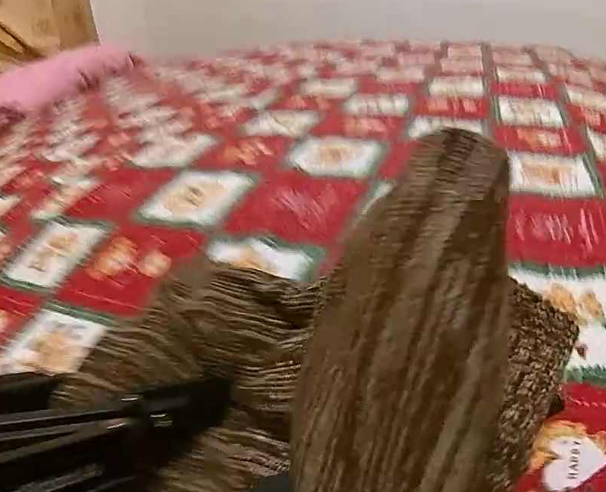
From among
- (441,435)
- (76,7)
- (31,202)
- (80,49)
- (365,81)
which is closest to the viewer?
(441,435)

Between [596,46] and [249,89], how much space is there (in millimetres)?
1691

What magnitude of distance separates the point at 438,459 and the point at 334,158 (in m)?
0.377

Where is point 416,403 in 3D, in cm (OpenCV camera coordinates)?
(1.7, 2.4, 6.8)

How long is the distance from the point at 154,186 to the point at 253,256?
18.0cm

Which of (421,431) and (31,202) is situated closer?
(421,431)

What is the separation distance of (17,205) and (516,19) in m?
1.914

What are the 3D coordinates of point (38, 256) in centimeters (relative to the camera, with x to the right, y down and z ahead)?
(-23.3, 0.1, 36.3)

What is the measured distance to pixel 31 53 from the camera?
150.2 centimetres

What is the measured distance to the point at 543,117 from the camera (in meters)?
0.476

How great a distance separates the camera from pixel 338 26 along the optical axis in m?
1.875

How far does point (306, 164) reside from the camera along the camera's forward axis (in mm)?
419

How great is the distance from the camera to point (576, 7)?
155.2 cm

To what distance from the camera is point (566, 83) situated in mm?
604

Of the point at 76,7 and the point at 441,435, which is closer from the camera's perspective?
the point at 441,435

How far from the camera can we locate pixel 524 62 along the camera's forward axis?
0.755m

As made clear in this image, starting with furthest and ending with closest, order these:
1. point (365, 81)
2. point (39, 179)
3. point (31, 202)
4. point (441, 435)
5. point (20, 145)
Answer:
point (20, 145) → point (365, 81) → point (39, 179) → point (31, 202) → point (441, 435)

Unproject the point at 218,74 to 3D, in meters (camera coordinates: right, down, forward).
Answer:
(-0.188, -0.365, 0.939)

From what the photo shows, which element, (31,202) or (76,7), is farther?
(76,7)

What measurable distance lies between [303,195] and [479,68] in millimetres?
524

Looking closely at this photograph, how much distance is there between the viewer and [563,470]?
0.143 metres

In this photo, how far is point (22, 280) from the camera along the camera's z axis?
0.334m

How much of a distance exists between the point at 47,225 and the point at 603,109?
0.660 meters
